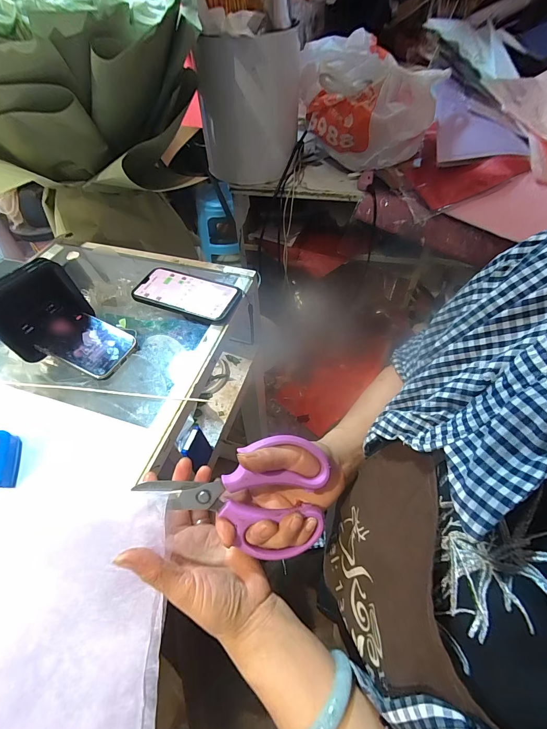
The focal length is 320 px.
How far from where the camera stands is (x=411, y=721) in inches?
6.14

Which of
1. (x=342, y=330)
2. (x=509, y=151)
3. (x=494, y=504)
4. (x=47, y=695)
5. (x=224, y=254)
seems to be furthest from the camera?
(x=224, y=254)

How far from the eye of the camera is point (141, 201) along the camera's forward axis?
2.243ft

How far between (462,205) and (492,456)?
2.297 feet

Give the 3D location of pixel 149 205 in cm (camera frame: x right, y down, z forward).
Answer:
(-27.4, -35.3, 70.1)

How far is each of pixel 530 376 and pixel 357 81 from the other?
695 millimetres

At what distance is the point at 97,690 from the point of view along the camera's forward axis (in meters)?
0.21

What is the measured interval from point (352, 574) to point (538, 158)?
87.9 cm

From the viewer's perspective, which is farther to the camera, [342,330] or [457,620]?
[342,330]

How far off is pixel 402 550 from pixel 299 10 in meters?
1.24

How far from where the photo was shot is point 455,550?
0.666 feet

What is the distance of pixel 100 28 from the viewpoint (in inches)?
16.13

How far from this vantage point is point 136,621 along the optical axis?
0.23 metres

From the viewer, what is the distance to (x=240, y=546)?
0.26m

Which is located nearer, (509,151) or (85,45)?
(85,45)

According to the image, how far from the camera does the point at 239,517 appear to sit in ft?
0.85

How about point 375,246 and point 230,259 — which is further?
point 230,259

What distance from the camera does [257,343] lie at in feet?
2.08

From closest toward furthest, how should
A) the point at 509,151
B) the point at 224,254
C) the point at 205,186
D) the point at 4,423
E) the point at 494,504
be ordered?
the point at 494,504 → the point at 4,423 → the point at 509,151 → the point at 205,186 → the point at 224,254

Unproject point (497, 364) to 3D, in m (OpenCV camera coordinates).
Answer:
(0.149, 0.000, 0.213)

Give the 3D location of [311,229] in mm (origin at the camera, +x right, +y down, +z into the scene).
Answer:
(109, -392, 921)

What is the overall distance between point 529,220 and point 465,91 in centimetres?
32.9

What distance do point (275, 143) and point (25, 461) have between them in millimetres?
890
